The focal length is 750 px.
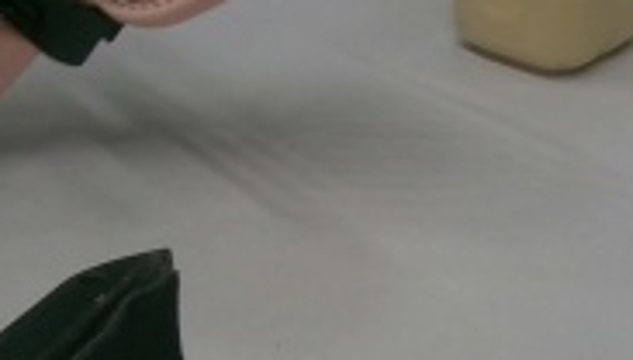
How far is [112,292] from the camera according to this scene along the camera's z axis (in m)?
0.083

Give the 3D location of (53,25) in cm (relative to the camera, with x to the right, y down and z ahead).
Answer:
(-8.7, -5.1, 27.4)

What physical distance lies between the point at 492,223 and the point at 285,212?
0.256ft

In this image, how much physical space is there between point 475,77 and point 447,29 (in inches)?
2.56

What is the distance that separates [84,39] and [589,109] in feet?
0.683

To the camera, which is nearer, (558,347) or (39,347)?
(39,347)

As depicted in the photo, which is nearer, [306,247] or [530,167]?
[306,247]

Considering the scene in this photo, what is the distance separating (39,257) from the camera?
0.284 metres

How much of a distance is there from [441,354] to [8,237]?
174mm

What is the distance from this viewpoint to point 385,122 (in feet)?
1.112

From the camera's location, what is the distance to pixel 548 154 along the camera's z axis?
0.989ft

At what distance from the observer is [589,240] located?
0.825 feet

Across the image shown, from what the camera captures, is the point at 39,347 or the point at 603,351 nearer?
the point at 39,347

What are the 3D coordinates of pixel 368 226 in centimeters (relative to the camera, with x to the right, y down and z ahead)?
(2.0, 1.7, 27.5)

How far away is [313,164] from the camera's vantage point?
12.42 inches

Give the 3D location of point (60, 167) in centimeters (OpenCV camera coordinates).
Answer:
(-10.6, -0.4, 33.7)

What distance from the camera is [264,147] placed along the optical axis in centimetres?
33.3

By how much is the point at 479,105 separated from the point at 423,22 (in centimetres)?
10.4

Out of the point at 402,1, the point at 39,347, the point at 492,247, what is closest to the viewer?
the point at 39,347

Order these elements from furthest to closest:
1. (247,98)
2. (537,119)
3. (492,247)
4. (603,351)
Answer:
(247,98), (537,119), (492,247), (603,351)

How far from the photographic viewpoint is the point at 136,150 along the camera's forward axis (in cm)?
34.3

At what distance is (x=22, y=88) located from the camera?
412 mm

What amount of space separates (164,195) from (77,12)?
0.076m
